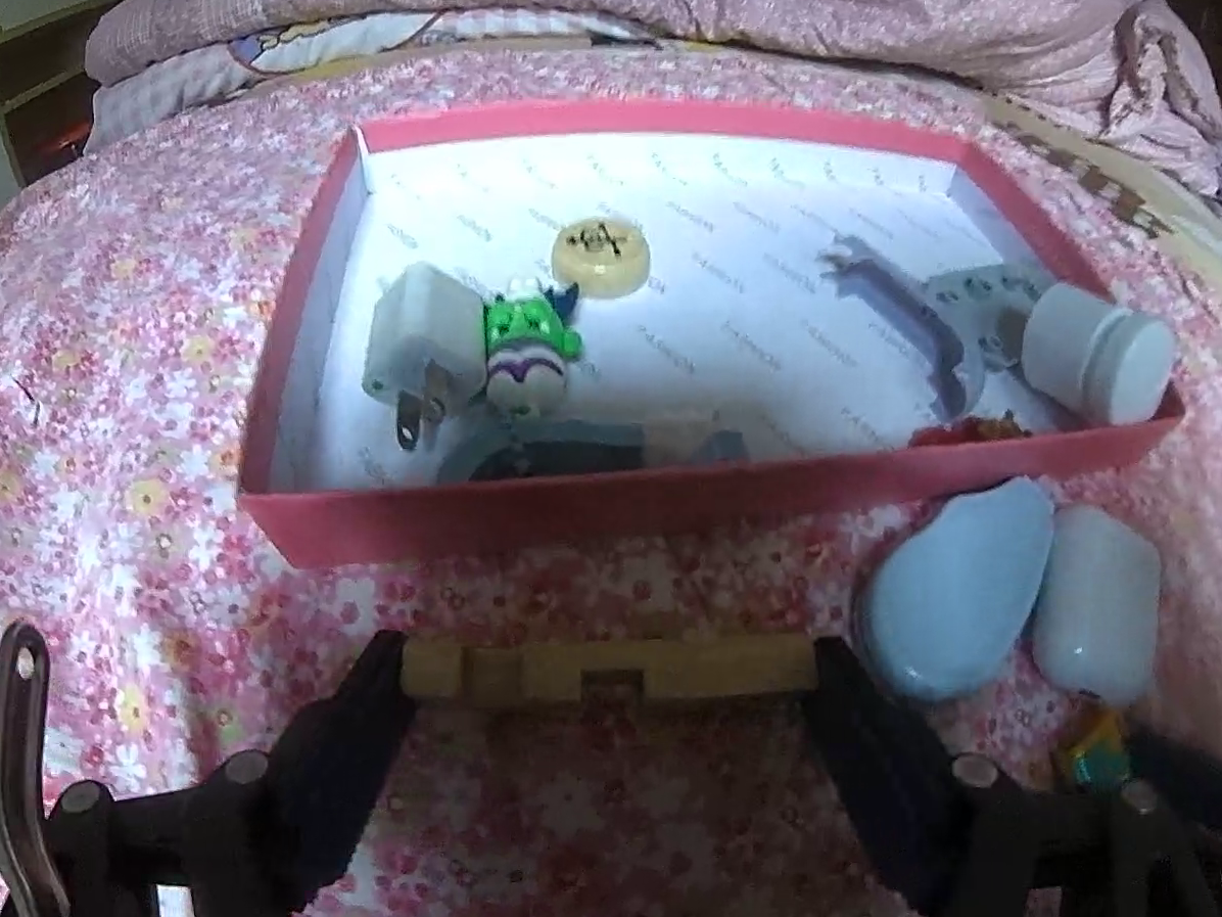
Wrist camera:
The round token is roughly 1.2 inches across.
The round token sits 7.3 inches from the camera.
